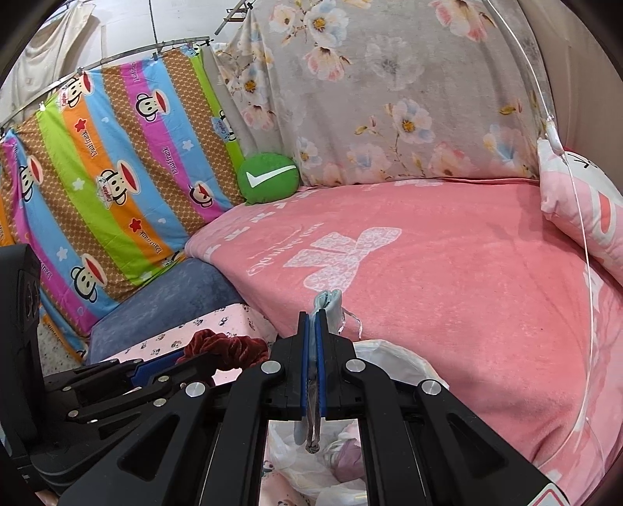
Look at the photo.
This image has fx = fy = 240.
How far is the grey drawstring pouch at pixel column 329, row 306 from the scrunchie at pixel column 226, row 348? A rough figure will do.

78 mm

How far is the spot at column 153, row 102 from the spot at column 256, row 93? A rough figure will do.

537 mm

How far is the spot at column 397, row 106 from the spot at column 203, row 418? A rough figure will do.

905 mm

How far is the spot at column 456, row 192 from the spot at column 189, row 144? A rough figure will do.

1193 mm

